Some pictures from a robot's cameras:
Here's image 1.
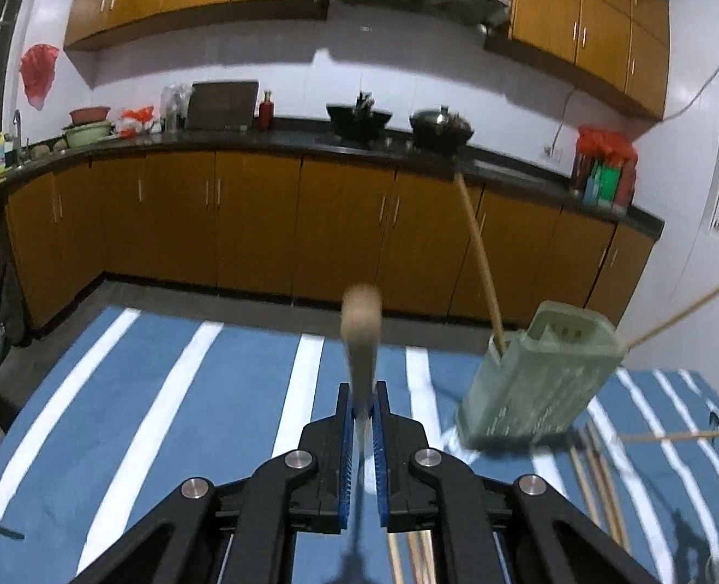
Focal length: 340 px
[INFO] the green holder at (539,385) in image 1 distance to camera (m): 0.25
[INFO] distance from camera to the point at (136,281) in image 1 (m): 1.58
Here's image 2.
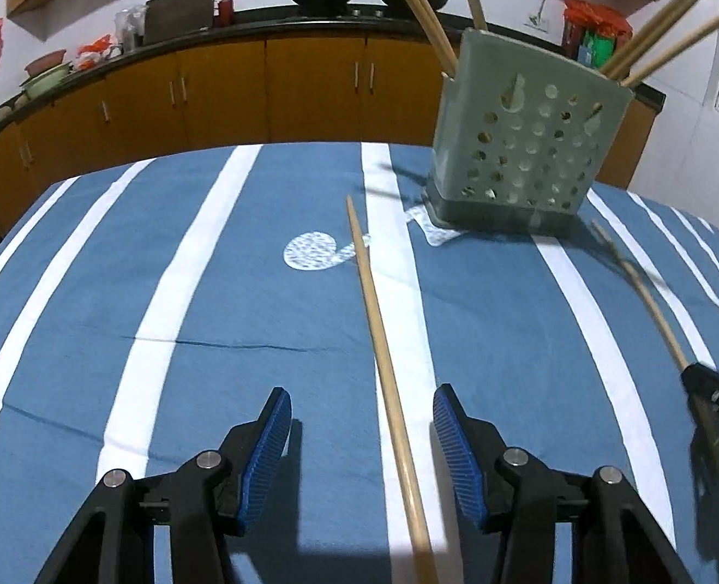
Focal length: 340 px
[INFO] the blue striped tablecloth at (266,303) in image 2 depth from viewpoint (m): 0.18
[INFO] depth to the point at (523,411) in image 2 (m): 0.14
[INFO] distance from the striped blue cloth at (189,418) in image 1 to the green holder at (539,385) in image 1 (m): 0.32
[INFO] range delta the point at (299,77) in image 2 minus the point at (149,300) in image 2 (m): 0.93
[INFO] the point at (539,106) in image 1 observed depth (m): 1.57
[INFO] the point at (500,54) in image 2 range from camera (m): 0.14
